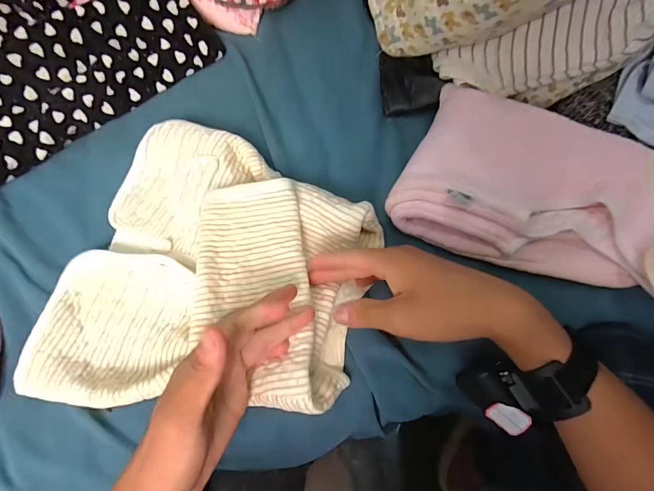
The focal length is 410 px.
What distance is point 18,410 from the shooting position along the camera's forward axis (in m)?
0.343

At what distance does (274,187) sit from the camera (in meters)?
0.378

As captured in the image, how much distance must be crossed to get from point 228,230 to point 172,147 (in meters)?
0.125

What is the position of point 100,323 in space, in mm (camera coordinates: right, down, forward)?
(-200, 69, 367)

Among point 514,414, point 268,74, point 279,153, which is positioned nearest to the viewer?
point 514,414

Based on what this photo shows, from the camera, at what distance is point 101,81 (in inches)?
18.40

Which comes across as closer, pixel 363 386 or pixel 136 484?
pixel 136 484

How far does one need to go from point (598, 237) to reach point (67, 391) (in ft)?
1.501

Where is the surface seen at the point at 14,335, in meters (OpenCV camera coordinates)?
(-0.279, 0.080, 0.374)

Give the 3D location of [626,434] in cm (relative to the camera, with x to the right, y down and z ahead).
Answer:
(19.6, 12.4, 25.8)

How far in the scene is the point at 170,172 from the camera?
0.424m

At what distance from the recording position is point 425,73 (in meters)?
0.434

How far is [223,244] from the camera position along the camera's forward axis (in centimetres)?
36.3

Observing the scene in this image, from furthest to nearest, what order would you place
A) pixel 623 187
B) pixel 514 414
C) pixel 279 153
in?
pixel 279 153
pixel 623 187
pixel 514 414

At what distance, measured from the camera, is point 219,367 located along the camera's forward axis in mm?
243

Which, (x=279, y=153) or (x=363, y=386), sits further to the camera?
(x=279, y=153)

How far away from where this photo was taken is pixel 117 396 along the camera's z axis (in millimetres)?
322

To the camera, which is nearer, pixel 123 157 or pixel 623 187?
pixel 623 187

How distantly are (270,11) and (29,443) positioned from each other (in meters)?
0.532

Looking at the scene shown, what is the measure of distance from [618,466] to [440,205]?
22.4 cm

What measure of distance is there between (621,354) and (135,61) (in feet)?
1.880

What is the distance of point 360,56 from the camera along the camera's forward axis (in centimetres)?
50.1

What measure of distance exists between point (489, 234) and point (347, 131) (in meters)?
0.197
